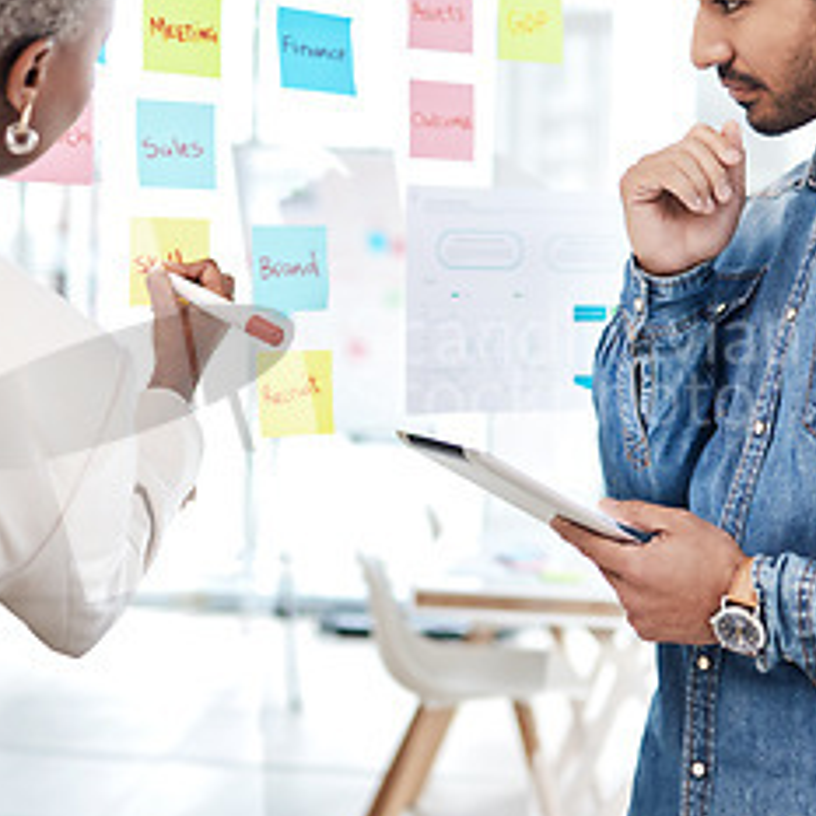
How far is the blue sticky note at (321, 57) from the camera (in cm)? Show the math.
Endpoints: (317, 11), (317, 93)
Physical size ~ 12.4 cm
Apparent size = 93 - 11 = 82 px
Focal length ~ 1460 px
Distance = focal length * physical size / apparent size = 1460 * 12.4 / 82 = 220.8 cm
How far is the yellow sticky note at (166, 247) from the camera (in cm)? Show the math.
Endpoints: (144, 216), (144, 305)
Physical size ~ 12.8 cm
Apparent size = 305 - 216 = 89 px
Distance = focal length * physical size / apparent size = 1460 * 12.8 / 89 = 210.0 cm
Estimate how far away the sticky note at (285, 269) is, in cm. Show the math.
Endpoints: (289, 225), (289, 313)
Physical size ~ 13.4 cm
Apparent size = 313 - 225 = 88 px
Distance = focal length * physical size / apparent size = 1460 * 13.4 / 88 = 222.3 cm
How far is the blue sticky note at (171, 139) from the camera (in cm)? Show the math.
Endpoints: (176, 101), (176, 189)
Physical size ~ 12.6 cm
Apparent size = 189 - 101 = 88 px
Distance = focal length * physical size / apparent size = 1460 * 12.6 / 88 = 209.0 cm
